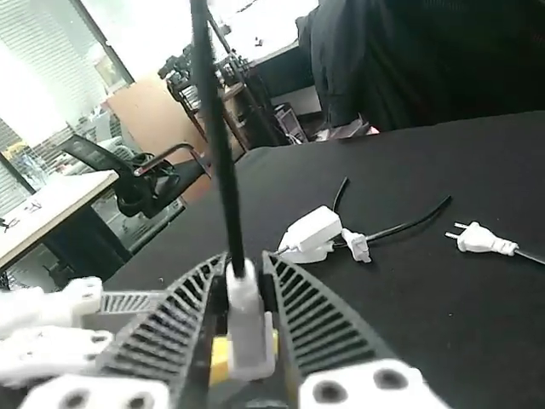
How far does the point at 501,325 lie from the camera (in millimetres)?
256

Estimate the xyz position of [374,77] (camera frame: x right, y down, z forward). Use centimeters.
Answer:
(16.0, -21.8, 65.8)

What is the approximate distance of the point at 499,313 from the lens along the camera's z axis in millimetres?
263

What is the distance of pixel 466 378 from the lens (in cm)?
23.6

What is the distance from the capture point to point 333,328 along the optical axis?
9.1 cm

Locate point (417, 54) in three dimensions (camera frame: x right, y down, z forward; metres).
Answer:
(0.226, -0.249, 0.637)

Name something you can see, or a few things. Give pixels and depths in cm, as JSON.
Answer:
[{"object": "white plug", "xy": [243, 327], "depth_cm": 12.2}]

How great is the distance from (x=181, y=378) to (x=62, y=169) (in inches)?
110.75

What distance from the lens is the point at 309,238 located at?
398 mm

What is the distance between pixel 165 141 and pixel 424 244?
2008 millimetres

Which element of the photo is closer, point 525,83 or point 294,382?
point 294,382

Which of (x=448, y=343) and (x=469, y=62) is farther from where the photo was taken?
(x=469, y=62)

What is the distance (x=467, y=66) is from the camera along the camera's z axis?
61.8cm

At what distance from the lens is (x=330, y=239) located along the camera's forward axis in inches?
16.15

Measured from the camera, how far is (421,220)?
37.7cm

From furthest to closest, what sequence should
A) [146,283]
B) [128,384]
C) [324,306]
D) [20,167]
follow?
[20,167], [146,283], [324,306], [128,384]

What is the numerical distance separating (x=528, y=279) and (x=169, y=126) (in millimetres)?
2110

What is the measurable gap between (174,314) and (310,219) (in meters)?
0.331
